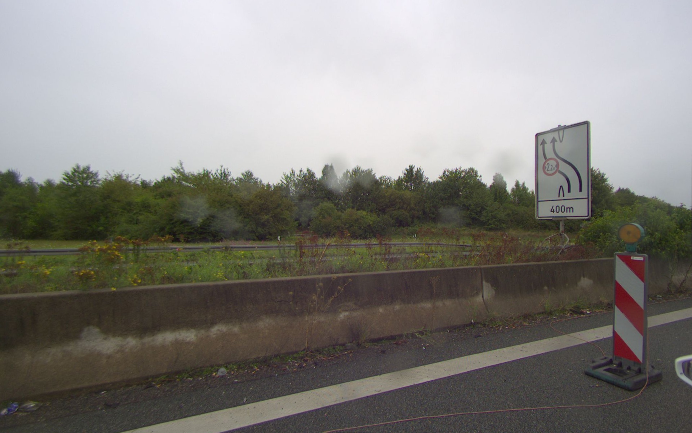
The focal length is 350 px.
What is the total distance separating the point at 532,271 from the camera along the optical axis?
6.00 m

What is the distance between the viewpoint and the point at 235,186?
37.3m

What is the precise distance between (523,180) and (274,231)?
2894 centimetres

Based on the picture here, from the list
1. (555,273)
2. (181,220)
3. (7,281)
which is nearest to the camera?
(7,281)

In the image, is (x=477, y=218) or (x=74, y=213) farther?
(x=477, y=218)

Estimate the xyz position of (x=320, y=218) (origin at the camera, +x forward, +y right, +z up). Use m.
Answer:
(41.49, -3.25, 0.07)

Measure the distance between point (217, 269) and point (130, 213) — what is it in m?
36.6

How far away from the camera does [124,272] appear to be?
4.31m

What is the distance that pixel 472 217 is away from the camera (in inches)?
2428

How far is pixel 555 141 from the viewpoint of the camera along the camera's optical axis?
8137 millimetres

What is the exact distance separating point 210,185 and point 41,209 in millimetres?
16835

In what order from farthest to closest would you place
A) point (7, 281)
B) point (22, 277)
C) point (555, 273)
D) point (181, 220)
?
point (181, 220)
point (555, 273)
point (22, 277)
point (7, 281)

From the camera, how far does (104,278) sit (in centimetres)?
431

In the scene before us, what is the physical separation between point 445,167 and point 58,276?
6622 centimetres

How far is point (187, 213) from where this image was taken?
30786 millimetres

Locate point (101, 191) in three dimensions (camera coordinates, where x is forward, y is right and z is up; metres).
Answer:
(36.61, -25.45, 2.70)

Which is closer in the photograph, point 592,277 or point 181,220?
point 592,277

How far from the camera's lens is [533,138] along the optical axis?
8.59m

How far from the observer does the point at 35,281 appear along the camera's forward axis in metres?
3.77

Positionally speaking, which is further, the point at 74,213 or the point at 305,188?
the point at 305,188

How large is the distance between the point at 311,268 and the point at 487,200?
60837mm

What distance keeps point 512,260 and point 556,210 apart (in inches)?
123

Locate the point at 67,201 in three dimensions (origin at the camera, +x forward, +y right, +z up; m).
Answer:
(33.69, -26.67, 1.63)
